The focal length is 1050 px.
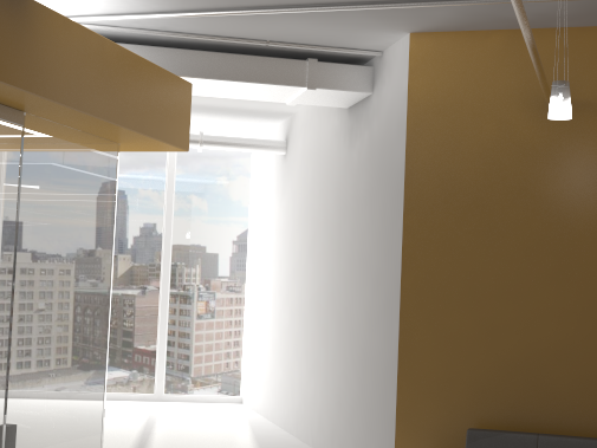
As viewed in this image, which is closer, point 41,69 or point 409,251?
point 41,69

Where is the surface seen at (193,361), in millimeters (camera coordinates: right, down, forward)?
(-1782, 2318, 17698)

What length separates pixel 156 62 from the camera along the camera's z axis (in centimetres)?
1088

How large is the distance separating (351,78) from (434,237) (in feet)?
7.37

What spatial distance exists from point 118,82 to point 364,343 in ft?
13.1

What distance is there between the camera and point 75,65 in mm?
8326

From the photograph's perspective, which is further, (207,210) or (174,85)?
(207,210)

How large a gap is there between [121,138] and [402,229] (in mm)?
2835

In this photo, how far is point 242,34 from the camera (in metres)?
10.6

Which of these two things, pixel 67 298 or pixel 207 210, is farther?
pixel 207 210

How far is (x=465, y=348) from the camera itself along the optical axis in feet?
32.5

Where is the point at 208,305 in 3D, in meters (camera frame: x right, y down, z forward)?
(-1.53, 1.39, 17.82)

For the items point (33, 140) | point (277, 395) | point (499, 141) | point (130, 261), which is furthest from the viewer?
point (130, 261)

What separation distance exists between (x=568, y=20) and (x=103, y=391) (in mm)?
5558

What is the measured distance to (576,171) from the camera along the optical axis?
9752 millimetres

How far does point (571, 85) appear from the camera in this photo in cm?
982

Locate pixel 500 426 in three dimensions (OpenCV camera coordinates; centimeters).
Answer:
(187, 187, 977)

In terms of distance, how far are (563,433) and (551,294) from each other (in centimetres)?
125

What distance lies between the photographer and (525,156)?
32.5 ft

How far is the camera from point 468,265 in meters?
9.97

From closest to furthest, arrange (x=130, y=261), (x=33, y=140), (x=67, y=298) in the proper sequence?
1. (x=33, y=140)
2. (x=67, y=298)
3. (x=130, y=261)

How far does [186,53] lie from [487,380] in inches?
178

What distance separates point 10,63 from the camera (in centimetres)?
743
